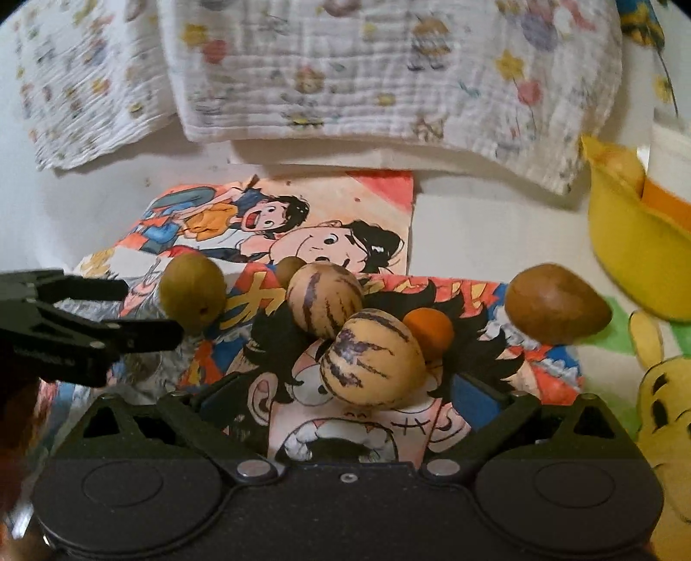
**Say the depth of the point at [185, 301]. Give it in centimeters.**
Roughly 20.1 cm.

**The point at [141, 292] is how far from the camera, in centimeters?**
Roughly 26.8 cm.

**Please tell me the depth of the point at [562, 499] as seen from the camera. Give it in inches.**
Roughly 1.5 in.

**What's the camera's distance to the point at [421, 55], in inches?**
Roughly 9.0 in.

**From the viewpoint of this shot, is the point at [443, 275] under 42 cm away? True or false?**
True.

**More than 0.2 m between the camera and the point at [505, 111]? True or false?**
True.

